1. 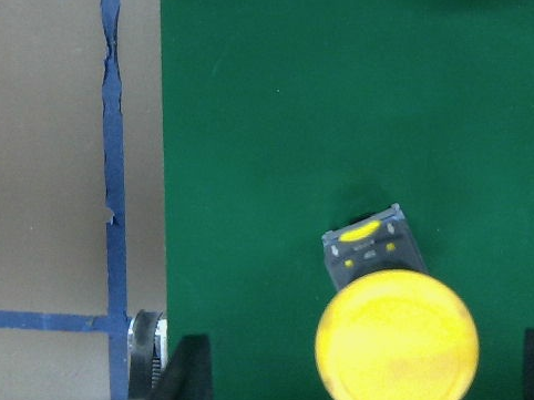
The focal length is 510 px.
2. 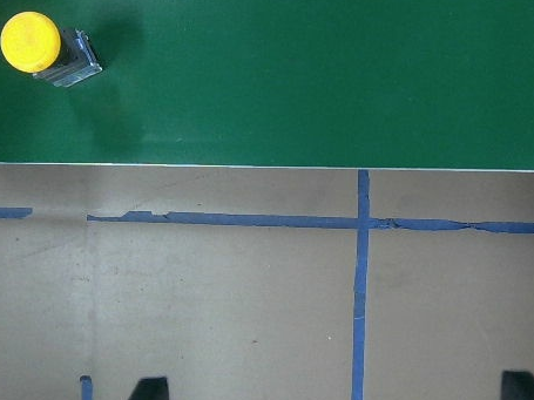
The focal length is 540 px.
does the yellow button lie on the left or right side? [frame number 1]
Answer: Right.
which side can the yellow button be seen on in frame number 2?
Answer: Left.
